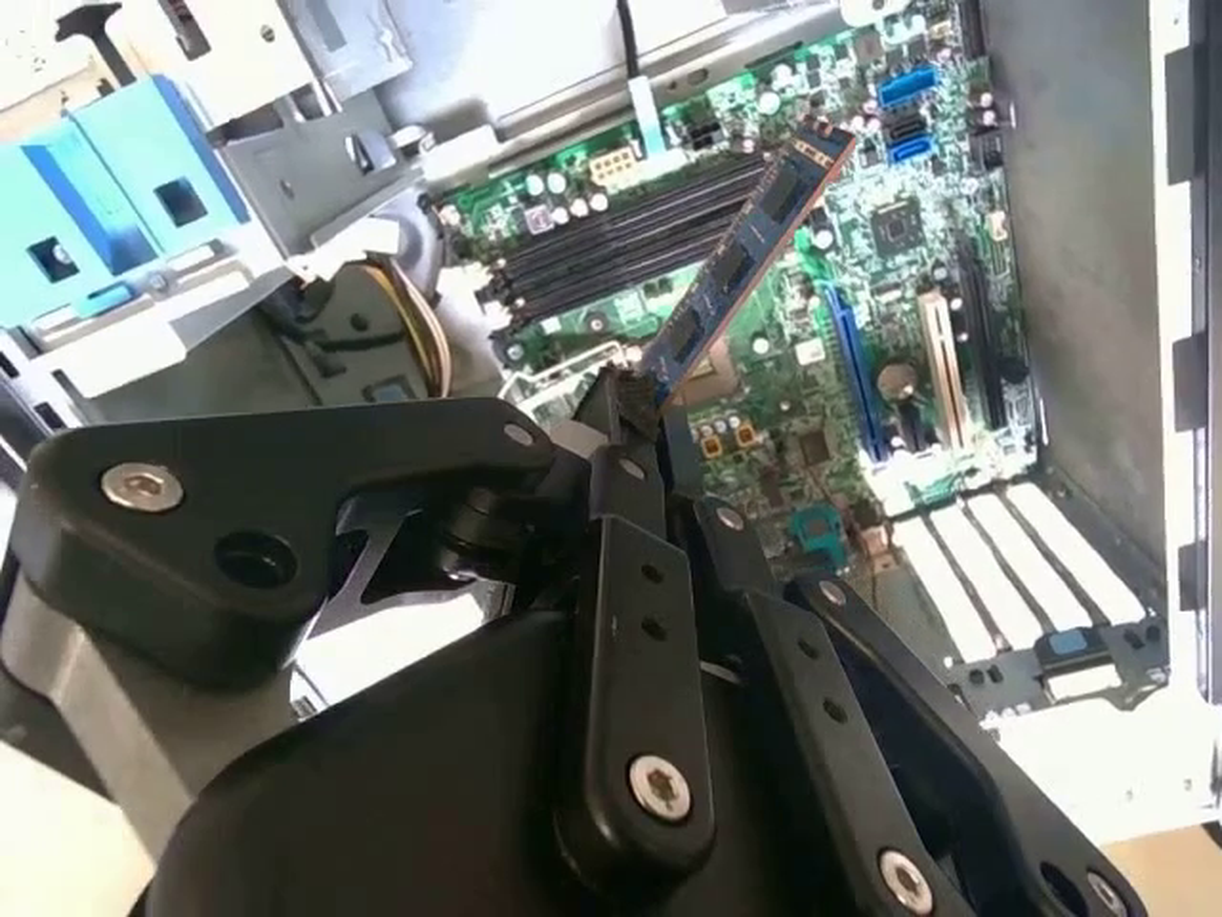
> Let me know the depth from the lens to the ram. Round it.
14 centimeters
